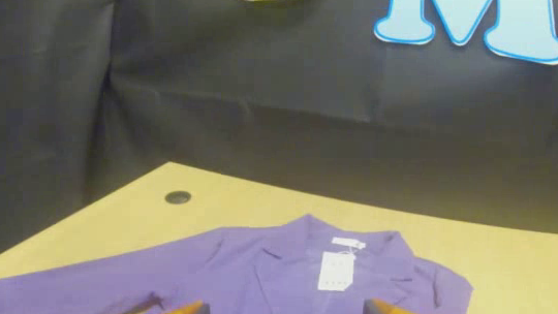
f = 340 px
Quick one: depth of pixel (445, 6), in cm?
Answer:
It's about 48.5 cm away.
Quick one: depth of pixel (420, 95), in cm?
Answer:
It's about 56.2 cm away.
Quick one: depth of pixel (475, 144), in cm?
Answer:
It's about 53.6 cm away.
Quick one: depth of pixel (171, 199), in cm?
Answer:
It's about 62.6 cm away.
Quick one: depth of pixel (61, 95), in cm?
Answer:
It's about 85.3 cm away.
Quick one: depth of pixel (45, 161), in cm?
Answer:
It's about 87.7 cm away.
